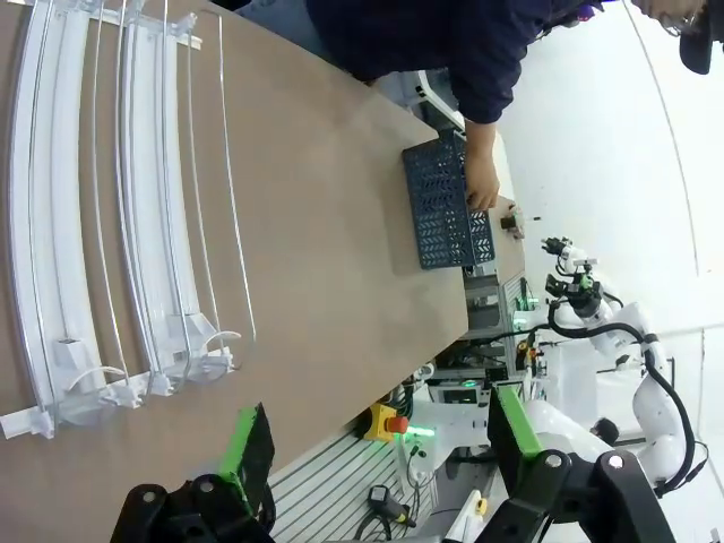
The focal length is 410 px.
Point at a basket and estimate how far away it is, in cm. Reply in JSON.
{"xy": [454, 236], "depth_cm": 85.2}
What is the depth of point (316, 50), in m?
0.671
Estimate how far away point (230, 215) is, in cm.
43.5
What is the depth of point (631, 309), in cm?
93.6
